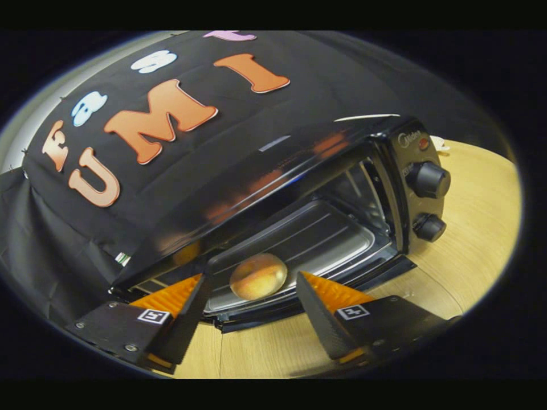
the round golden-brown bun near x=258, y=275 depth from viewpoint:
7.4 in
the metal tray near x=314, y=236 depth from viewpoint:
9.3 in
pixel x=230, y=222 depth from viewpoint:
4.7 in
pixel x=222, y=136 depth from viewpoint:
24.2 in
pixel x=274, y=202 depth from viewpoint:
4.8 in
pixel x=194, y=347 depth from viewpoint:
8.6 in
